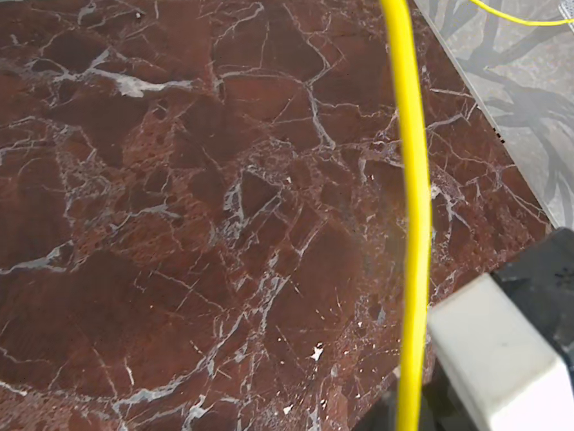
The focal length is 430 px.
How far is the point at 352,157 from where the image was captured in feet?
1.663

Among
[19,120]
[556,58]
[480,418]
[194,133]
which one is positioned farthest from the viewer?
[556,58]

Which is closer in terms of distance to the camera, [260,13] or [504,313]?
[504,313]

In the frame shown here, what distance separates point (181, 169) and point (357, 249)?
18.8cm

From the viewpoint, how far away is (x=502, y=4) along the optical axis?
589mm

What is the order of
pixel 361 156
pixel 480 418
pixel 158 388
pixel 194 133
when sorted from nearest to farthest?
pixel 480 418 → pixel 158 388 → pixel 194 133 → pixel 361 156

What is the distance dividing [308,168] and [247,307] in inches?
5.94

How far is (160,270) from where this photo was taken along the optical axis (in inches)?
16.20

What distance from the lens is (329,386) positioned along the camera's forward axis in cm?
41.6

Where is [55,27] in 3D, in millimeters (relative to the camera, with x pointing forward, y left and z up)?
(456, 201, 162)

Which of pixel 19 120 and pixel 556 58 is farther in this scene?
pixel 556 58

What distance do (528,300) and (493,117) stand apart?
68.4 centimetres

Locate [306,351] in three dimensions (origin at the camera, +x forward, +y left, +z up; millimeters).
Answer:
(421, -23, -117)

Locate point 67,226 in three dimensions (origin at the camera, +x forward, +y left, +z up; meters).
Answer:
(0.405, 0.164, -0.006)

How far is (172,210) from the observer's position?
43.1cm

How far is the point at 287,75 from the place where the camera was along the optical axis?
20.39 inches

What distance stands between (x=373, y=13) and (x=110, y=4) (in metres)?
0.324

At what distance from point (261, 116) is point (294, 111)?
0.126ft

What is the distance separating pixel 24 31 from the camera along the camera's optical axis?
44.7 centimetres

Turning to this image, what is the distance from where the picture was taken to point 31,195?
405mm

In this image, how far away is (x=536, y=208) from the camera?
0.576 metres

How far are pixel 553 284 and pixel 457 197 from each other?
478mm
